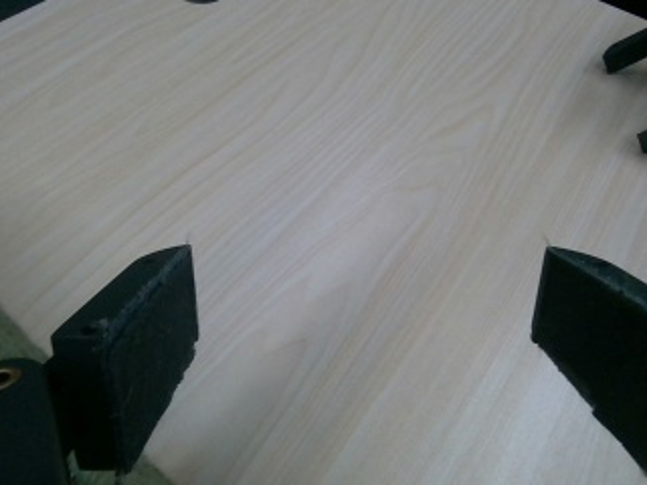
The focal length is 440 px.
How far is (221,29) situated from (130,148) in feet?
0.474

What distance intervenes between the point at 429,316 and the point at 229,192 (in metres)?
0.147

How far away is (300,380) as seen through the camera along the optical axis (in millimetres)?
229

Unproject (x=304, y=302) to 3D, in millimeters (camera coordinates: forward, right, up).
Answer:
(251, -11, -34)

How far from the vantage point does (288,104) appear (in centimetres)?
33.1

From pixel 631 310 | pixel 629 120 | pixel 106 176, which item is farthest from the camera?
pixel 629 120

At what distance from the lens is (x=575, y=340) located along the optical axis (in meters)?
0.083

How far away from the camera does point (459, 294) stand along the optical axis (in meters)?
0.259

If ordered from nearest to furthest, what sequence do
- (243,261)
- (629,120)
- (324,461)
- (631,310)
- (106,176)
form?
1. (631,310)
2. (324,461)
3. (243,261)
4. (106,176)
5. (629,120)

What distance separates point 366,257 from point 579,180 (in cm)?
17.0

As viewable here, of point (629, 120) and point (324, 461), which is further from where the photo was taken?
point (629, 120)

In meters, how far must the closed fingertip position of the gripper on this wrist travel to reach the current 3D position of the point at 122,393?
0.064

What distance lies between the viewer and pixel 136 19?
0.373 meters

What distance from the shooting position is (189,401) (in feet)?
0.723

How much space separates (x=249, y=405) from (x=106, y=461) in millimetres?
162

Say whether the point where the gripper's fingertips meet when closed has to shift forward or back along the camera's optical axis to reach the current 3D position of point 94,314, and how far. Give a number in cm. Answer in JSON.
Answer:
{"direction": "back", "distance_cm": 4.5}

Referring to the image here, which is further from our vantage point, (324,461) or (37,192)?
(37,192)

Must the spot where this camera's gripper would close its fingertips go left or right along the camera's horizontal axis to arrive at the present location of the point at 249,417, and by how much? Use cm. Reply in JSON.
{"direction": "left", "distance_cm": 4.7}

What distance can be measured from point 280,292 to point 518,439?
0.482ft

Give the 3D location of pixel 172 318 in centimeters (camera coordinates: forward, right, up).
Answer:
(8.4, -2.9, -1.4)

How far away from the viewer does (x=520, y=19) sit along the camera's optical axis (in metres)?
0.405

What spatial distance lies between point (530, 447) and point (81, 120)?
34.7 cm

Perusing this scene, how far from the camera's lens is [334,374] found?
23.1 centimetres

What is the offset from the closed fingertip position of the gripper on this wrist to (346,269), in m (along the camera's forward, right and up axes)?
(0.149, 0.003, -0.009)

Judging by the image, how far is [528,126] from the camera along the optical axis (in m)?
0.335

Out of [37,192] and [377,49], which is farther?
[377,49]

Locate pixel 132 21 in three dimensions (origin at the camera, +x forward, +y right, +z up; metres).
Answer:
(0.371, -0.162, 0.188)
